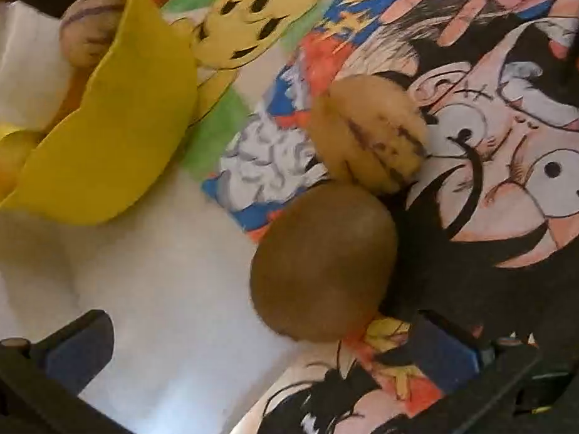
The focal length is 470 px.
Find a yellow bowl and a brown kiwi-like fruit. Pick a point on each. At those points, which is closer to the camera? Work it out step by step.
Yellow bowl: pixel (105, 153), depth ≈ 26.6 cm
Brown kiwi-like fruit: pixel (324, 260), depth ≈ 16.1 cm
Compare the depths: 16.1 < 26.6
Closer to the camera: brown kiwi-like fruit
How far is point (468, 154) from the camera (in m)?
0.182
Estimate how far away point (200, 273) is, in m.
0.257
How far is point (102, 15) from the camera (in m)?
0.235
